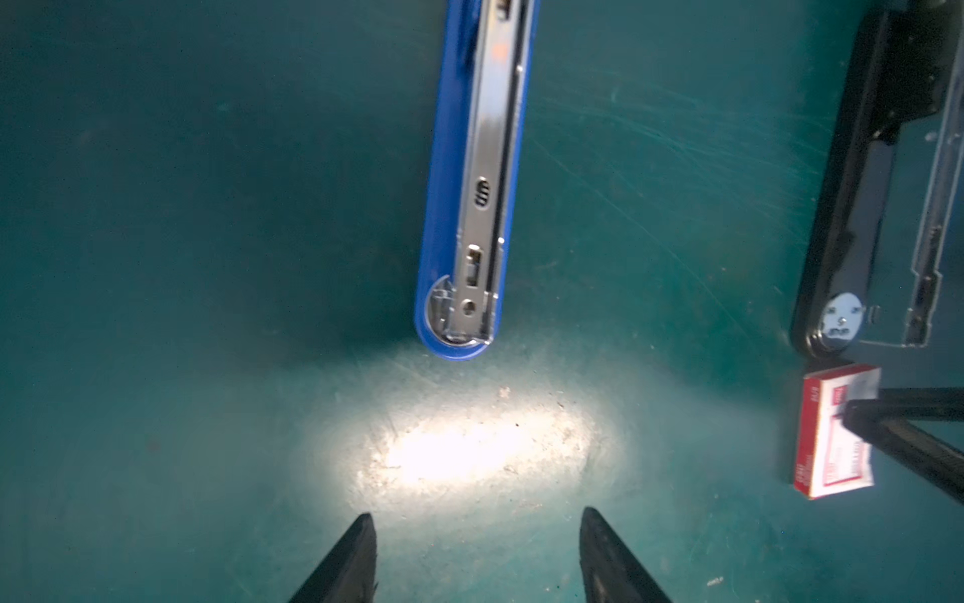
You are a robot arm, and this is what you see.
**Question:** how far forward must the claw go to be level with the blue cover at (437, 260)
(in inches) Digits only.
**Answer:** 2.6

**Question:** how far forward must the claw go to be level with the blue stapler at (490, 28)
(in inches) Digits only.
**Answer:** 2.7

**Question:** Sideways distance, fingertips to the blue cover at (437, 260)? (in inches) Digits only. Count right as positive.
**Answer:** -0.5

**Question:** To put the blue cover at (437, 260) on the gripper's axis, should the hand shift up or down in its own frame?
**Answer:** up

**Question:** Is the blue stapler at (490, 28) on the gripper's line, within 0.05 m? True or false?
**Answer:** False

